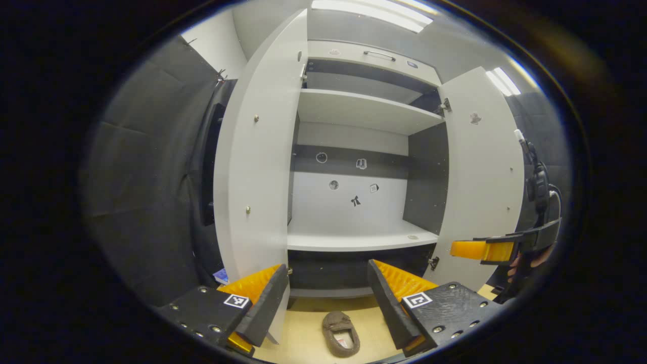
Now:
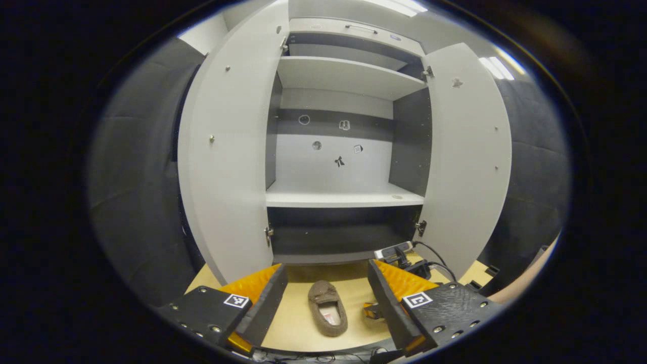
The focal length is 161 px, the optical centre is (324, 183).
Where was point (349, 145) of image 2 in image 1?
[365, 185]
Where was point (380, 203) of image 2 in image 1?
[397, 245]
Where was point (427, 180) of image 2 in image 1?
[442, 219]
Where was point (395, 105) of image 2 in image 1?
[410, 141]
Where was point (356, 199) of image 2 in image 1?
[374, 242]
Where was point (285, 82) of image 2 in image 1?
[303, 115]
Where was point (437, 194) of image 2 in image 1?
[450, 232]
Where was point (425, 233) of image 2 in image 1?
[437, 267]
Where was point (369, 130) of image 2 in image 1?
[385, 168]
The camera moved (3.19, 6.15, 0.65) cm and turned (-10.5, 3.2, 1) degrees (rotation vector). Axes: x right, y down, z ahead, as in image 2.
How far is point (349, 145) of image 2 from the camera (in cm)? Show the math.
In image 1: (365, 185)
Lens distortion: too large to triangulate
Depth by eye: about 65.0 cm
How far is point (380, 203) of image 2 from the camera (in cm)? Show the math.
In image 1: (397, 245)
Lens distortion: too large to triangulate
Depth by eye: about 47.5 cm
